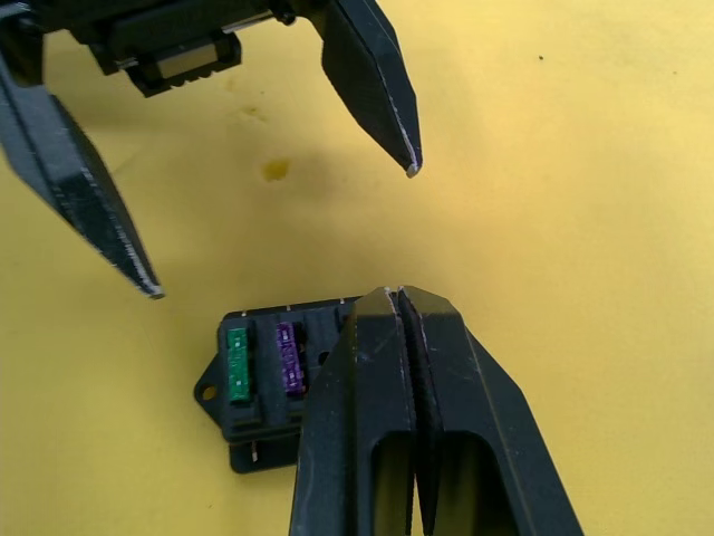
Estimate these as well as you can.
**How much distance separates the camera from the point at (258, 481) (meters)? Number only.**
0.132

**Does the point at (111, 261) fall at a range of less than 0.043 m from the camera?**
No.

